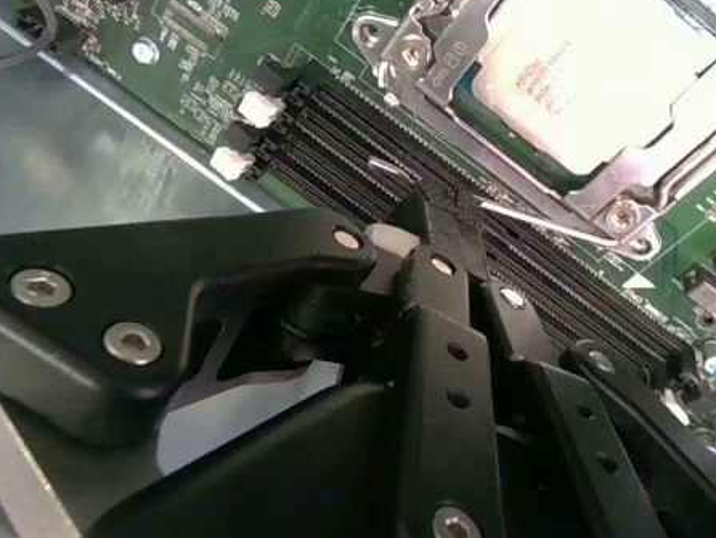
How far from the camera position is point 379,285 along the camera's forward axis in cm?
11.3

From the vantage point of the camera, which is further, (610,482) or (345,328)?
(345,328)

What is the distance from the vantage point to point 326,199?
7.74 inches

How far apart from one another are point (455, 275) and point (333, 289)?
26mm

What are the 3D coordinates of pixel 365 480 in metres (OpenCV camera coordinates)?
(0.001, 0.024, 0.073)

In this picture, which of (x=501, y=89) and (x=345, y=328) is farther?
(x=501, y=89)

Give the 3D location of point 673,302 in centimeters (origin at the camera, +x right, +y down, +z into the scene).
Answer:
(9.2, 1.0, 18.0)

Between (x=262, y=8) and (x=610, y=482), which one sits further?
(x=262, y=8)

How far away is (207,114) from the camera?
0.639 feet

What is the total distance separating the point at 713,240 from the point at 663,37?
2.36 inches

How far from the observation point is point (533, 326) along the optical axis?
118 mm

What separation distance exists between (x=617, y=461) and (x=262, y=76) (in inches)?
4.86

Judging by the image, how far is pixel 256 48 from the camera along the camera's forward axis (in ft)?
0.58

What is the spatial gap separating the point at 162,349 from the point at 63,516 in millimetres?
19

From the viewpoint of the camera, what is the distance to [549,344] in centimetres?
11.5

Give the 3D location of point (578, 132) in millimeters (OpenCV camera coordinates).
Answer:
(55, -34, 154)

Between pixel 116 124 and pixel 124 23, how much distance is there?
1.15 inches

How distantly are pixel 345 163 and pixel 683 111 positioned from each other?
90mm

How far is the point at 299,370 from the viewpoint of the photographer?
0.11 metres

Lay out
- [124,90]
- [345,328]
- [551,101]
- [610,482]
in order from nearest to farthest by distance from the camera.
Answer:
[610,482]
[345,328]
[551,101]
[124,90]

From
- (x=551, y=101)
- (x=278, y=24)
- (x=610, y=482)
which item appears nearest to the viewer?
(x=610, y=482)

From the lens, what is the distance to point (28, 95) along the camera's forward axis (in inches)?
7.10

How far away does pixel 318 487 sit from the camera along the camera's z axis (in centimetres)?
7.0
